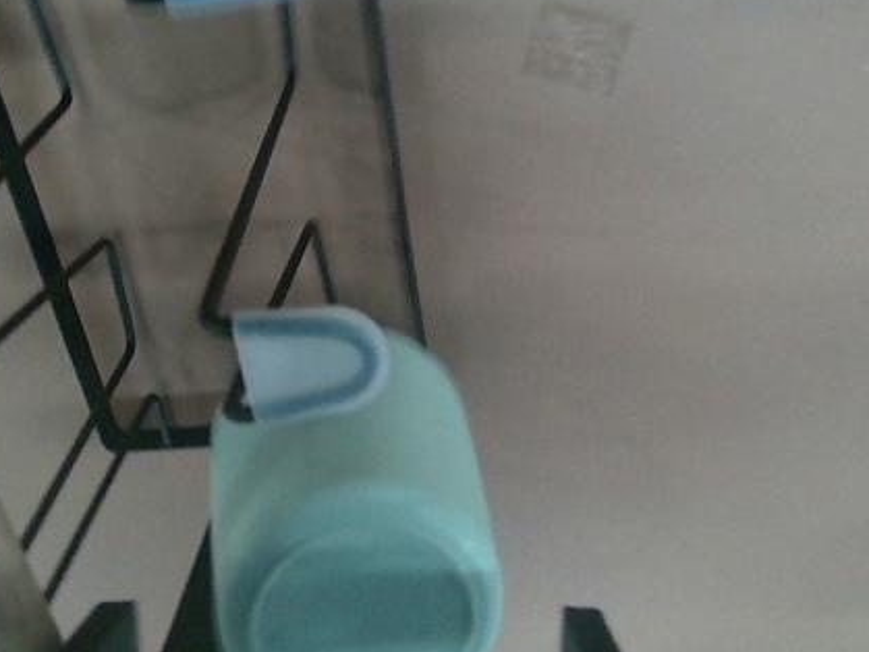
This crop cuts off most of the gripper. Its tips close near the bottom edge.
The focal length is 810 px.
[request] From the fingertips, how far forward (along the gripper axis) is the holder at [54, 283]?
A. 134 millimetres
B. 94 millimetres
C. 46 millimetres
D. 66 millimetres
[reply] A. 134 millimetres
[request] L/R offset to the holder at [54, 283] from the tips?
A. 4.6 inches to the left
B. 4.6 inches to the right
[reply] A. 4.6 inches to the left
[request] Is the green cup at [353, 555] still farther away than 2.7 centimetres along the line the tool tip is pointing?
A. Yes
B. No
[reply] B. No
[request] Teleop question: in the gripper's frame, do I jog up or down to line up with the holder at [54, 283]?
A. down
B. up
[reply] B. up
